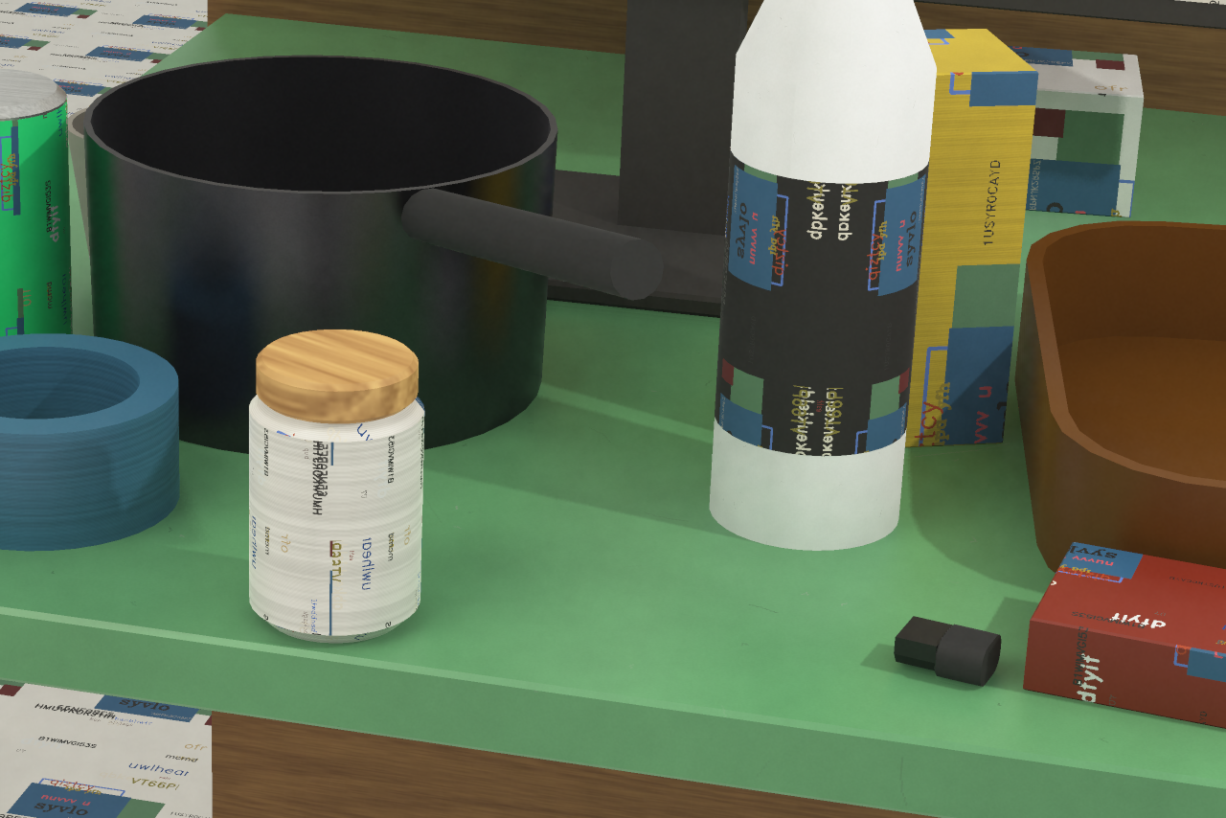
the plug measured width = 2.0 cm.
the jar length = 11.2 cm.
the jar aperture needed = 6.2 cm.
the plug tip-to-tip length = 3.7 cm.
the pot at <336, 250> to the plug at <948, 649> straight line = 30.4 cm.
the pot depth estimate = 124.9 cm.
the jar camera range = 110.0 cm.
